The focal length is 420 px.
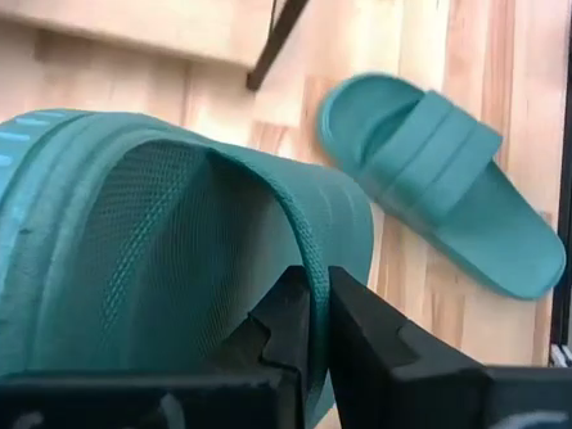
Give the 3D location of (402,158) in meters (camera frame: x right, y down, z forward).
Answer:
(0.091, -0.043, 0.326)

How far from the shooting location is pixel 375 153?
33.7 cm

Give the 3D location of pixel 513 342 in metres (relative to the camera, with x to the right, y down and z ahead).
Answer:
(0.222, 0.125, 0.409)

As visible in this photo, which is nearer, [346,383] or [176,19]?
[346,383]

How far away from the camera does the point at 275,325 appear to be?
7.2 cm

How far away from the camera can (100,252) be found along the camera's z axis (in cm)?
8.6

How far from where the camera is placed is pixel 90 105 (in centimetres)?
32.4

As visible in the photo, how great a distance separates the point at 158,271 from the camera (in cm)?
10.9

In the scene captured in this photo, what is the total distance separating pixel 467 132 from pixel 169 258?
0.983 ft

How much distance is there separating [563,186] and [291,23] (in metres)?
0.345

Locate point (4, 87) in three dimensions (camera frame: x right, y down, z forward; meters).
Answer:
(-0.216, -0.097, 0.310)

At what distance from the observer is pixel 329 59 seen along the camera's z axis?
37.1 cm

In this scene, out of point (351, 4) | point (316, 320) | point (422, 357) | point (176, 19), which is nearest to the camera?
point (422, 357)

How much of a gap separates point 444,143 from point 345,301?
0.283 m

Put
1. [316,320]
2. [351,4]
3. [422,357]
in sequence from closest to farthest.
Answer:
[422,357], [316,320], [351,4]

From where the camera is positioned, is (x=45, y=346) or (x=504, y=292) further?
(x=504, y=292)

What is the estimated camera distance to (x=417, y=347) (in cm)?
6.5

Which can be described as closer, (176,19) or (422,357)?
(422,357)

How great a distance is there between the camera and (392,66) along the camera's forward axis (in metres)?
0.385

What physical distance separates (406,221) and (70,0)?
0.307 meters

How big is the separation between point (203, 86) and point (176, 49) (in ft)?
0.164

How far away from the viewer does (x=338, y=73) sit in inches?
14.68

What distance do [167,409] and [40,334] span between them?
0.154 feet
